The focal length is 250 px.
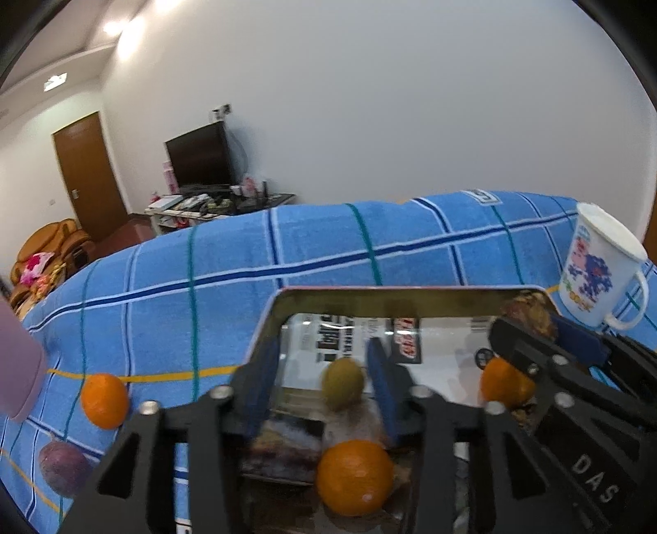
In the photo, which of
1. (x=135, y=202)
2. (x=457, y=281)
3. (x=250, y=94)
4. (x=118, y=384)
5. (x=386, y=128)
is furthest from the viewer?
(x=135, y=202)

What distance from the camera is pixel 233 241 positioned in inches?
8.29

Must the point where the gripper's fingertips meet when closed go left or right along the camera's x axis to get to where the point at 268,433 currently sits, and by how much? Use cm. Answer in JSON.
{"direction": "left", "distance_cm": 2.4}

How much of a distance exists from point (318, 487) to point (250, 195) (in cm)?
145.2

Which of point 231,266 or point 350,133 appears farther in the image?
point 350,133

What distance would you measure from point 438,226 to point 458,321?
0.290 ft

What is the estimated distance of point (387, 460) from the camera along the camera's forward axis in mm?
89

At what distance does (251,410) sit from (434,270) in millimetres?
181

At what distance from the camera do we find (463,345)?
0.516 feet

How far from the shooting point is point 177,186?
177.8 centimetres

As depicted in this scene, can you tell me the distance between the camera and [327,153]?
3.873 ft

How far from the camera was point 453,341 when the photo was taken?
16.1cm

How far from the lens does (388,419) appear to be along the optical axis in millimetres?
73

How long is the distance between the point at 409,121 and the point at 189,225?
1.527m

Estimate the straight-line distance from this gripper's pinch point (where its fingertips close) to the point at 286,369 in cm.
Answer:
4.8

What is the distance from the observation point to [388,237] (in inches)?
8.13

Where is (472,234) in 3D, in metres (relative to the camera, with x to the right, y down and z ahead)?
(0.142, -0.044, 0.203)

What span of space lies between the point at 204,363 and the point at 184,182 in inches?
80.19

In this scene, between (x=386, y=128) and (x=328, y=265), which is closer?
(x=328, y=265)

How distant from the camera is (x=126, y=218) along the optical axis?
122.72 inches

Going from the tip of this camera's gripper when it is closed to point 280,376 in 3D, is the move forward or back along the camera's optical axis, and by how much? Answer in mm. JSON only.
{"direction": "forward", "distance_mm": 30}

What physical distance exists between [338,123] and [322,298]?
1.180 meters

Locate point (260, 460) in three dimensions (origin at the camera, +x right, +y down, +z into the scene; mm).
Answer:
(-27, 78, 87)

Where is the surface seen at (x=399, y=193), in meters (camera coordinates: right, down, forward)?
(0.378, -0.426, 1.122)

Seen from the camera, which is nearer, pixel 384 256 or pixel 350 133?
pixel 384 256

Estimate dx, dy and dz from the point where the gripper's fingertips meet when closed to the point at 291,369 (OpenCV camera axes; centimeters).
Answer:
(-2.0, 2.5, 3.3)

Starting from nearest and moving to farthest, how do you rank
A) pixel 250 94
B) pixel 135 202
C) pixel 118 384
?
pixel 118 384 → pixel 250 94 → pixel 135 202
